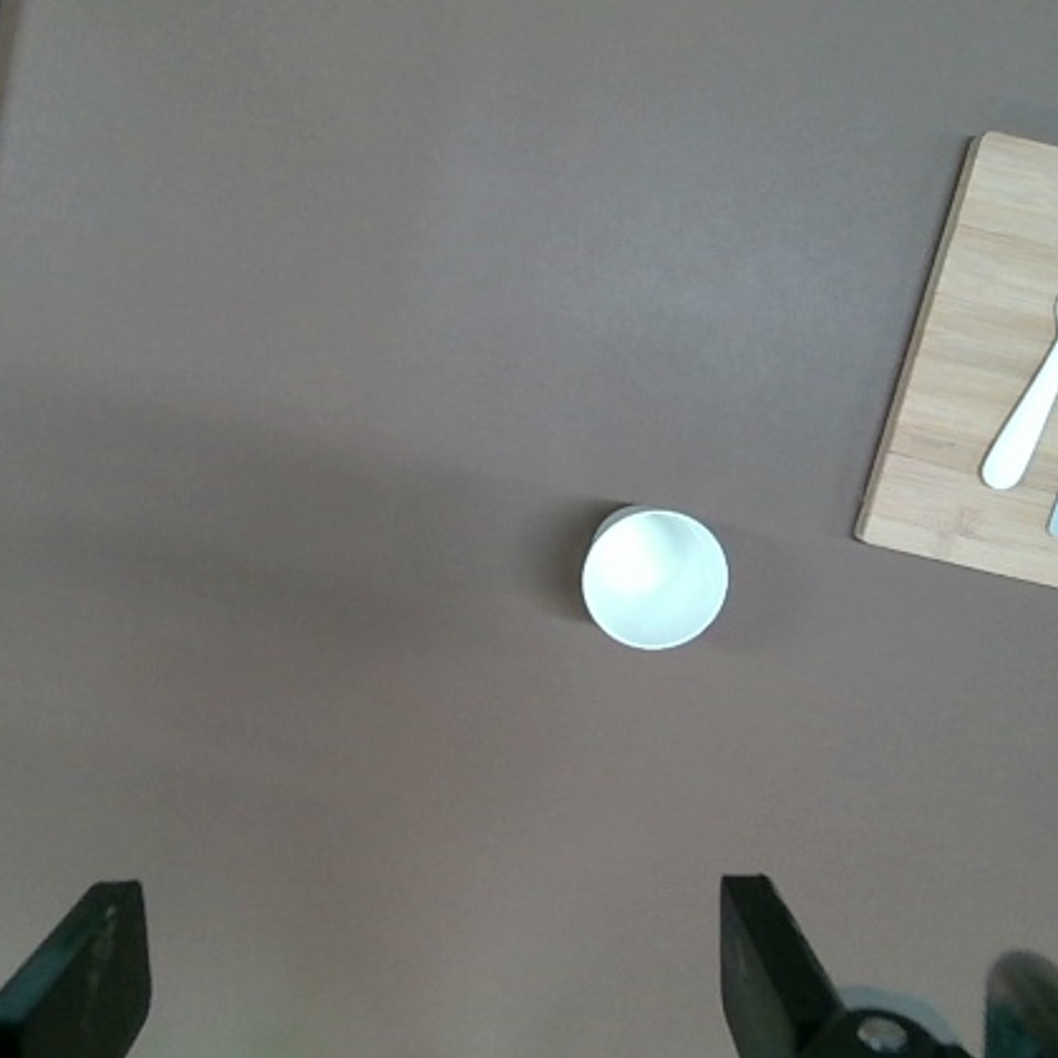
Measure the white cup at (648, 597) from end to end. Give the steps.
Actual size ~ 8.1 cm
Endpoints: (632, 646), (677, 512)
Apparent size = sqrt((677 - 632)**2 + (646 - 512)**2) = 141 px
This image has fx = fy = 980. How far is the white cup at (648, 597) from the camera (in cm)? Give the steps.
Depth = focal length * actual size / apparent size = 980 * 8.1 / 141 = 56.3 cm
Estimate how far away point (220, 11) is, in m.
0.55
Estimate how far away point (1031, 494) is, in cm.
57.1
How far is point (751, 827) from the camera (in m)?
0.63
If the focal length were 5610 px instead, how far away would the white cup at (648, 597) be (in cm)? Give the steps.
Depth = focal length * actual size / apparent size = 5610 * 8.1 / 141 = 322.3 cm
